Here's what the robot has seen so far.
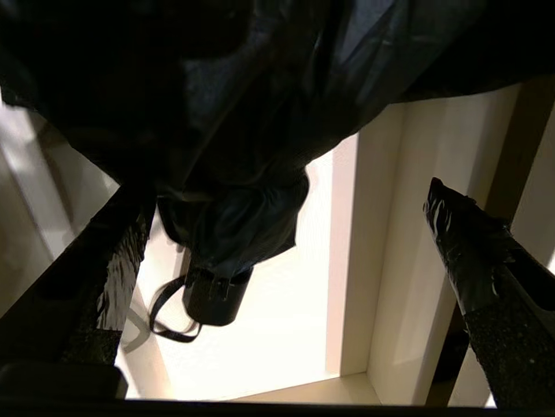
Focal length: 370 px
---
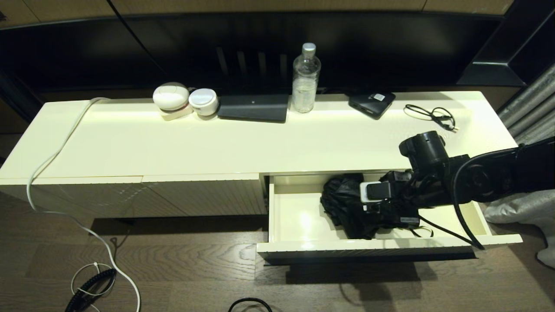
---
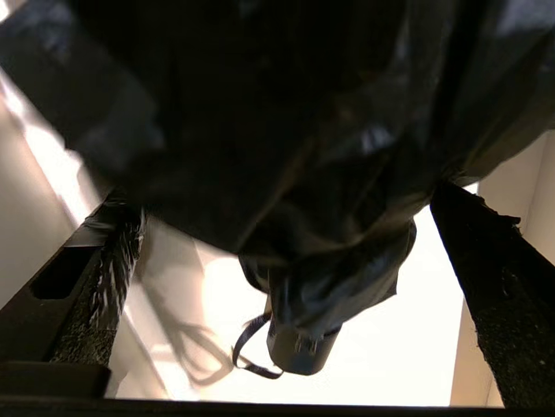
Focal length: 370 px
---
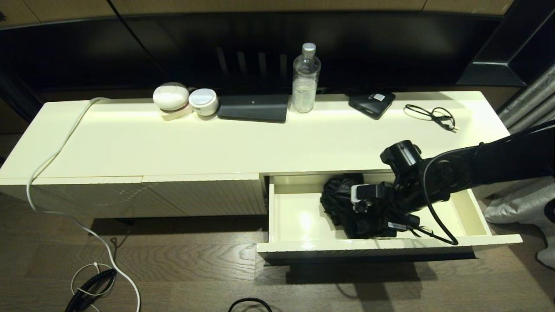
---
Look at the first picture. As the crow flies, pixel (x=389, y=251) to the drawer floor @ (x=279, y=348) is 13 centimetres.
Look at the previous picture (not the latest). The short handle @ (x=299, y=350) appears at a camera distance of 19 centimetres.
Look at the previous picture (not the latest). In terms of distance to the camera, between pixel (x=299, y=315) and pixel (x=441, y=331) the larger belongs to pixel (x=441, y=331).
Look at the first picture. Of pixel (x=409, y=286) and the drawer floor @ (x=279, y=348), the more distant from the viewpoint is the drawer floor @ (x=279, y=348).
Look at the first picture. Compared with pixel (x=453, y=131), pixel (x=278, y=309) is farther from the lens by 11 centimetres.
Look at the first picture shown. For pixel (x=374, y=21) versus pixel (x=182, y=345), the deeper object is pixel (x=182, y=345).
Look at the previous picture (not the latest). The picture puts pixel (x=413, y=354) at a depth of 27 centimetres.
